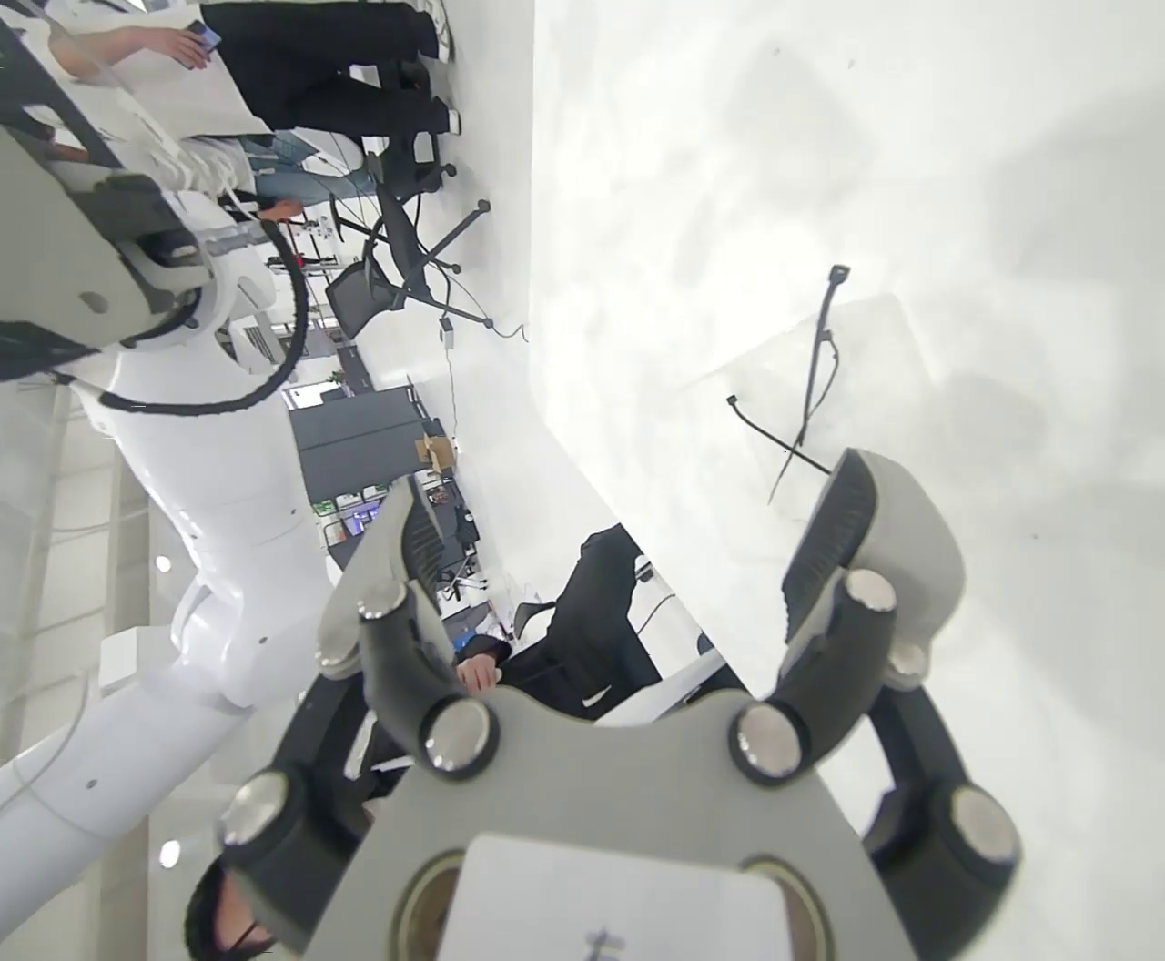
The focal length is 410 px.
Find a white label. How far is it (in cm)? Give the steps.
Pixel: (528, 899)
Edges: (454, 897), (782, 897)
Apparent size = 782 - 454 = 328 px
True size ≈ 3.6 cm
Depth = focal length · true size / apparent size = 410 · 3.6 / 328 = 4.5 cm
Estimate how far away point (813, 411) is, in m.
0.183
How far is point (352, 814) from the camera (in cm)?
6.4
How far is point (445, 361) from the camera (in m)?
3.506
